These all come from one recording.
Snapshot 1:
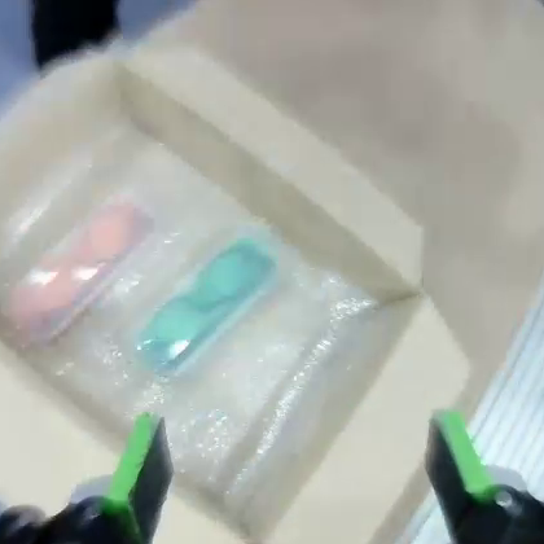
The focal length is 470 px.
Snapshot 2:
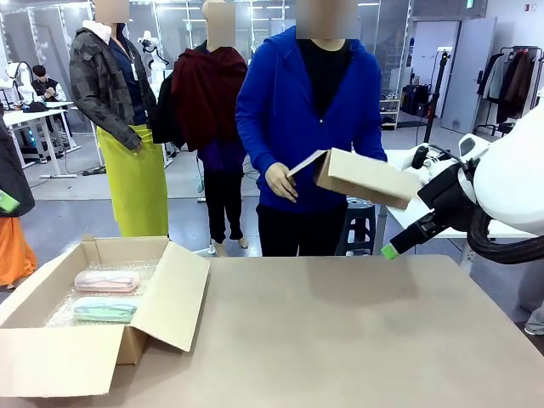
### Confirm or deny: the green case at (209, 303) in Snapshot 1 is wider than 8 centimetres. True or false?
false

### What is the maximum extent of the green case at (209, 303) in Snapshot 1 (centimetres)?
15.7 centimetres

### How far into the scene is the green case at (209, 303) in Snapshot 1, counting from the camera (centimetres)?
45.3 centimetres

